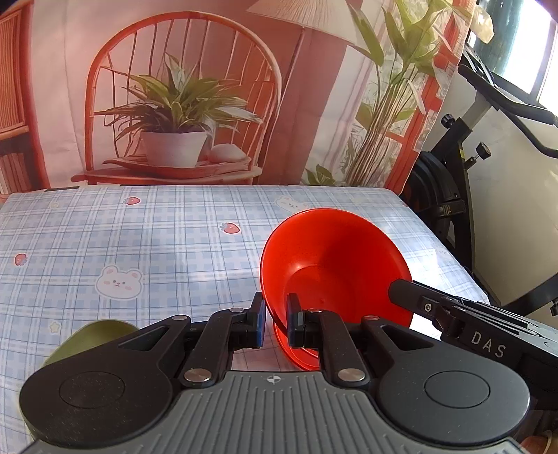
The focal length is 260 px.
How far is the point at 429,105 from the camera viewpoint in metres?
0.60

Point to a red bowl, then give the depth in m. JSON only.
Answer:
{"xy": [335, 258], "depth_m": 0.210}

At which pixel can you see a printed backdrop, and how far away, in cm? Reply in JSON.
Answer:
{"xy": [174, 105], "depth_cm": 44.3}

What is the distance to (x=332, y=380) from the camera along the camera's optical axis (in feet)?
0.19

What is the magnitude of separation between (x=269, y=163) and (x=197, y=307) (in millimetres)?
437

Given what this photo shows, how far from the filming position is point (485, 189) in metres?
0.80

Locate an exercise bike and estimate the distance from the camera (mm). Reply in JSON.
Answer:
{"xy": [453, 175], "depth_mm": 707}

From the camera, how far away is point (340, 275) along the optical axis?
0.21 meters

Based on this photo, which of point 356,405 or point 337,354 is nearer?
point 356,405

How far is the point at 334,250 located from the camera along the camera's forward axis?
20.8 centimetres

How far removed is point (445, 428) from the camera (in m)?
0.03

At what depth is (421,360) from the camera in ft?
0.19

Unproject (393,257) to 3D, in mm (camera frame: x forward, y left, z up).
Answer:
(186, -92, -16)

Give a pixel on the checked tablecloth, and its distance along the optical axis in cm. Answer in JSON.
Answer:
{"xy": [140, 244], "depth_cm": 34.3}

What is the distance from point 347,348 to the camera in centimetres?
7.2

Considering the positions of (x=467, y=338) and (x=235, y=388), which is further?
(x=467, y=338)

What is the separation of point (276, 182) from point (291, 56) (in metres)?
0.33

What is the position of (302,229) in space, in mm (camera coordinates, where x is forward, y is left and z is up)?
(194, -21, 5)

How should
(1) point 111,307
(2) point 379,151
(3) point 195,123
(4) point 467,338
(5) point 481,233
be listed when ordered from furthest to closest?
(5) point 481,233
(2) point 379,151
(3) point 195,123
(1) point 111,307
(4) point 467,338

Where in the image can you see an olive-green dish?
[87, 342]

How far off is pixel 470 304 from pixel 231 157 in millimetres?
550

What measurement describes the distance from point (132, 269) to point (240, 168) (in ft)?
1.25
